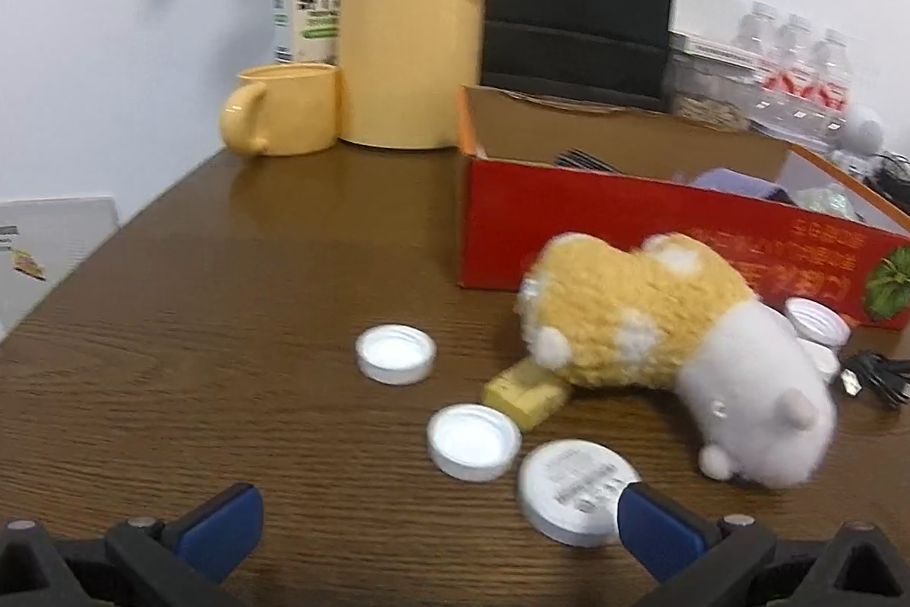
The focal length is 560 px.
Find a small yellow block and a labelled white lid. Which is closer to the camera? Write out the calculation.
Small yellow block: pixel (527, 393), depth ≈ 20.7 cm
Labelled white lid: pixel (576, 487), depth ≈ 17.4 cm
Comparison: 17.4 < 20.7
Closer: labelled white lid
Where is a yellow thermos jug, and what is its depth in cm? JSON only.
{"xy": [412, 16], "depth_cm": 42.6}
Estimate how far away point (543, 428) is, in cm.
20.8
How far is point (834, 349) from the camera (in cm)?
25.5
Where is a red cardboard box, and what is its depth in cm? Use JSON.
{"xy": [644, 208], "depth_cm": 25.5}
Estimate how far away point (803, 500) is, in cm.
18.0
